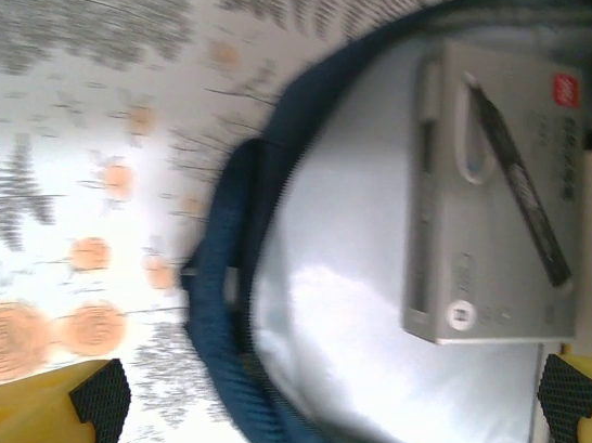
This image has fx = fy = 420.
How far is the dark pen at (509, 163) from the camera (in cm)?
21.9
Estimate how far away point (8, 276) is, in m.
0.211
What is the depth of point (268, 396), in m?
0.183
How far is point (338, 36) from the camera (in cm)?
27.2
